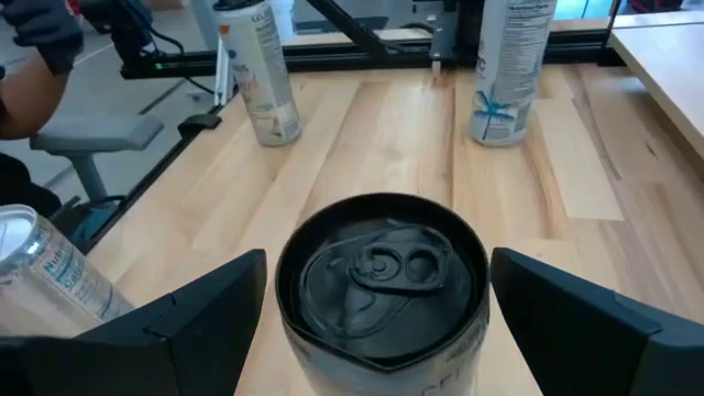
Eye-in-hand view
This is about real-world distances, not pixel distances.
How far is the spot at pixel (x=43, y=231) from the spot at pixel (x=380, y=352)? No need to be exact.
18 cm
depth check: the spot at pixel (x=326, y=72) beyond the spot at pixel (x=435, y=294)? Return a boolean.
true
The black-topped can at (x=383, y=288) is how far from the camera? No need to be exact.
9 cm
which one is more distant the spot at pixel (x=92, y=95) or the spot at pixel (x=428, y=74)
the spot at pixel (x=92, y=95)
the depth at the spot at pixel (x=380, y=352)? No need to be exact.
8 cm
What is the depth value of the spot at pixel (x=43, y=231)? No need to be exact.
17 cm
